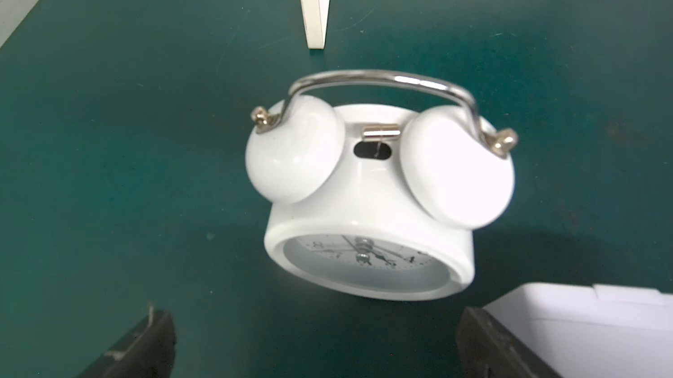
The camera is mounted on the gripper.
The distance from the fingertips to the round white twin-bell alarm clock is 4.9 cm.
